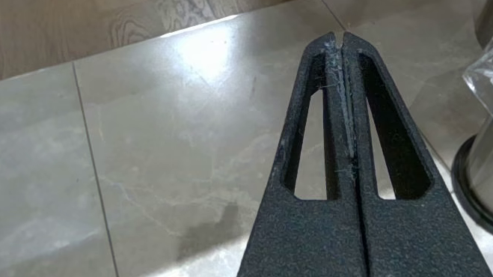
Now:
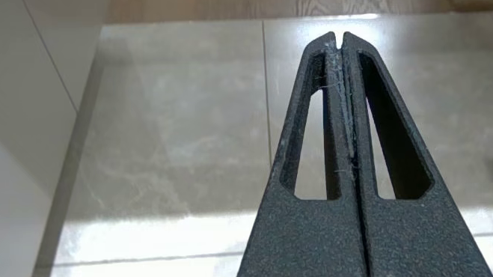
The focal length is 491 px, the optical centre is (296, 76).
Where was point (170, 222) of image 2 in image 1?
out of view
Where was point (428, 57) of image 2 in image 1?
[263, 57]
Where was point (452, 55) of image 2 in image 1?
[288, 49]
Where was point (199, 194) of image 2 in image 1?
out of view
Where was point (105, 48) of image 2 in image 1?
out of view
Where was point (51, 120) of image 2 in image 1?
out of view
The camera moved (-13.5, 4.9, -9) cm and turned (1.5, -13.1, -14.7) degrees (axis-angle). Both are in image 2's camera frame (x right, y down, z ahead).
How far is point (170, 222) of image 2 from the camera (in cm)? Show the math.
Match in image 1: out of view, so can't triangulate
Estimated depth ~ 89.0 cm
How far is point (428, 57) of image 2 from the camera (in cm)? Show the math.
Match in image 1: (263, 57)
Lens distortion: small
With the camera's turn undone = (263, 57) rotated by (-1.5, 13.1, 14.7) degrees = (379, 76)
Shift in x = 379 - 428 = -49 px
Pixels from centre = 379 - 296 = 83 px
Depth = (focal length * move right - pixels from centre * move ahead) / shift = (491 * (-13.5) - 83 * (-9)) / (-49) = (-6628.5 - (-747)) / (-49) = -5881.5 / (-49) = 120.0 cm
